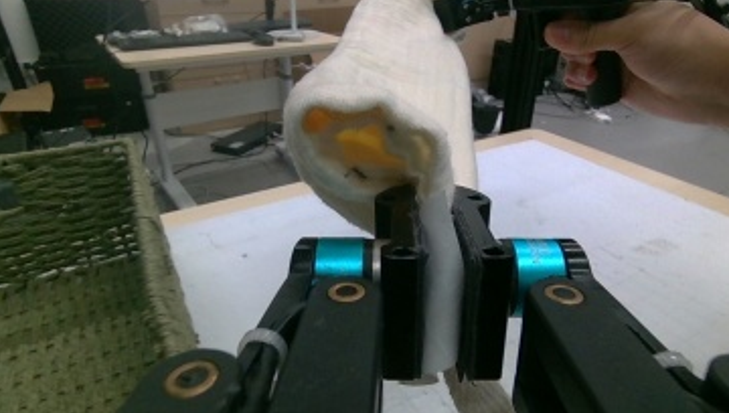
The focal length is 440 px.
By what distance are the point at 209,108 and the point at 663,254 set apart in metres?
1.838

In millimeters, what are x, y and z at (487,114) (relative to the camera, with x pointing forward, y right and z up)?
(2576, 730, 547)

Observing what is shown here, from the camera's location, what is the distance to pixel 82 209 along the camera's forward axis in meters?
0.392

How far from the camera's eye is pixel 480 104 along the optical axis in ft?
8.565

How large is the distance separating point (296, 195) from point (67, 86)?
8.085 ft

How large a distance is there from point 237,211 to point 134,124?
2.418 meters

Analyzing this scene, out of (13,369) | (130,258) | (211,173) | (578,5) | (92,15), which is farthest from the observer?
(92,15)

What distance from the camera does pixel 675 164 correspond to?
7.351 ft

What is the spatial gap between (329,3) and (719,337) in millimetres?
2560

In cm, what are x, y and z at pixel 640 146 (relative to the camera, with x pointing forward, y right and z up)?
(246.7, 160.9, 34.7)

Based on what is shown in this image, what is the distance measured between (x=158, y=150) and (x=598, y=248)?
70.07 inches

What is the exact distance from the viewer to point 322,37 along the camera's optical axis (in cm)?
172.9

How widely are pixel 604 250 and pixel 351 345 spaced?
1.500ft

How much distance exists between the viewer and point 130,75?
2449 mm

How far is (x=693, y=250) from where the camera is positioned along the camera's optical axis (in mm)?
441

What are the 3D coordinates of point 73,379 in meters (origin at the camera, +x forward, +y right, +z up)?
(0.311, -0.199, -0.119)

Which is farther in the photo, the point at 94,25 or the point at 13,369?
the point at 94,25

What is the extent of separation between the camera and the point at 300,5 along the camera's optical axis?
242.6 cm

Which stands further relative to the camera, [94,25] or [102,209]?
[94,25]

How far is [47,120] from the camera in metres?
2.527

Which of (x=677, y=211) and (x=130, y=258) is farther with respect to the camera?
(x=677, y=211)

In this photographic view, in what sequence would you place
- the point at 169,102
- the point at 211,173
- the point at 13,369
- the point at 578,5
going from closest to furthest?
the point at 578,5 → the point at 13,369 → the point at 169,102 → the point at 211,173

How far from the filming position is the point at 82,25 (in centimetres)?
248.3
